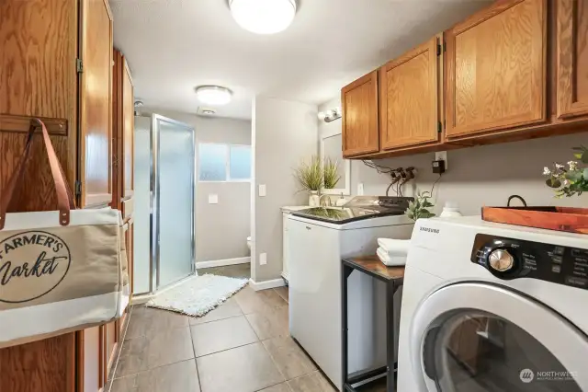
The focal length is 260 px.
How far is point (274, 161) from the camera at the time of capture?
3047 millimetres

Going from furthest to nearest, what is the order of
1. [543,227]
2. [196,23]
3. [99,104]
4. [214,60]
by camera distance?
[214,60] → [196,23] → [99,104] → [543,227]

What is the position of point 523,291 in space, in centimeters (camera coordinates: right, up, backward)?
(55, -23, -63)

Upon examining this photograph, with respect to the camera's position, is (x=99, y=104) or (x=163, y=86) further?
(x=163, y=86)

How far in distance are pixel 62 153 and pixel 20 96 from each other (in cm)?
21

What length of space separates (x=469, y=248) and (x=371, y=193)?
5.90 ft

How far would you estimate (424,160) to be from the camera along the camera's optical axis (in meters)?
1.99

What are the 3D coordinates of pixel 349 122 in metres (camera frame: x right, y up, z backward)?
(0.46, 0.61, -2.18)

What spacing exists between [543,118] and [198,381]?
2204mm

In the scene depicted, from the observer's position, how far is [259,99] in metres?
2.95

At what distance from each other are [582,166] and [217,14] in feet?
6.76

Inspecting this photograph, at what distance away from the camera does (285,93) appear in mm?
2861

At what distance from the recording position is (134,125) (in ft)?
8.64

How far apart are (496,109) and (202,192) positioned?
3491mm

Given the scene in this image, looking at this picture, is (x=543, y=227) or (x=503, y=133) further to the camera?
(x=503, y=133)

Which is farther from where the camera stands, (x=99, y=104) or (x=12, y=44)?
(x=99, y=104)

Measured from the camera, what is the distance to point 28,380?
87cm

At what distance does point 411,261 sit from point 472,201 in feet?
3.40

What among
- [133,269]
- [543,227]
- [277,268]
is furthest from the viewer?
[277,268]

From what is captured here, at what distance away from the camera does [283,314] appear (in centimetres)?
243

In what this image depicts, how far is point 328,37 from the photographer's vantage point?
1.78 metres

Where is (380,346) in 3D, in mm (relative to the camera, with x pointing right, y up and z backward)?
(529, -915, -1595)

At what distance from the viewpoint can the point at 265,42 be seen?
1.84m
